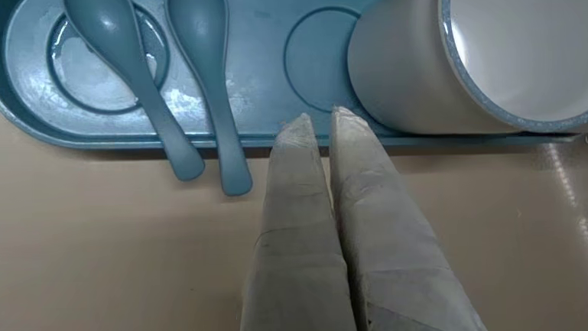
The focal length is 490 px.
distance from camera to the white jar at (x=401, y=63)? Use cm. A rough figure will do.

25 cm.

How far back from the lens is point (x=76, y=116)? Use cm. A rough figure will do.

31 cm.

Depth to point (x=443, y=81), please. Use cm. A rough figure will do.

22 cm.

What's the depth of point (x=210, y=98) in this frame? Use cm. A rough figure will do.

31 cm.

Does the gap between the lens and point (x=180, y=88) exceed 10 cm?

Yes.

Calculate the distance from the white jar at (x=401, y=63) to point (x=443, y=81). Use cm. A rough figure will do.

4 cm.

